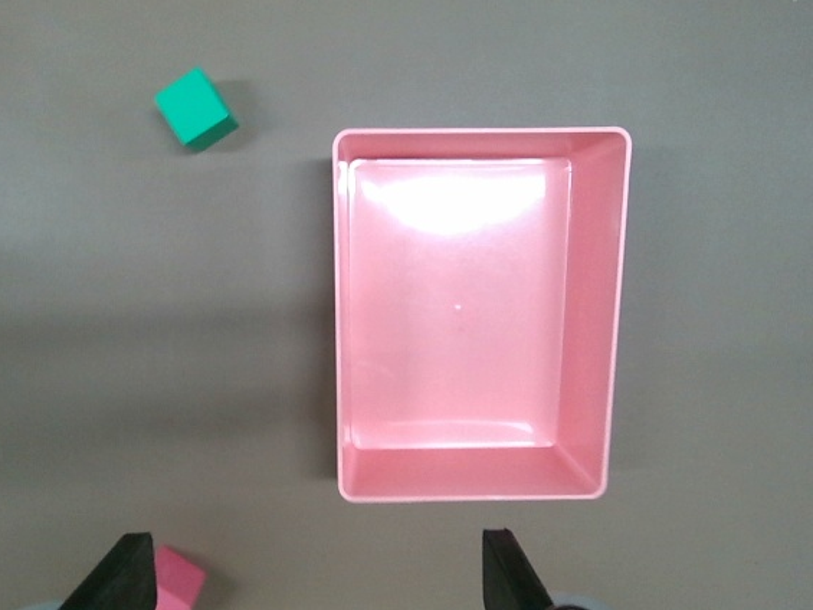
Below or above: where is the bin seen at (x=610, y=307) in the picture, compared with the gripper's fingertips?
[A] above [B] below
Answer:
A
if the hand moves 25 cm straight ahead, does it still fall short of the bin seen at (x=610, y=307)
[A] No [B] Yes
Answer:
B
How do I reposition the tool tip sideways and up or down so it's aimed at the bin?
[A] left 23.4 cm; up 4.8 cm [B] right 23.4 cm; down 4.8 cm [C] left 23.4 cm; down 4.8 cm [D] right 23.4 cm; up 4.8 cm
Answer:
D
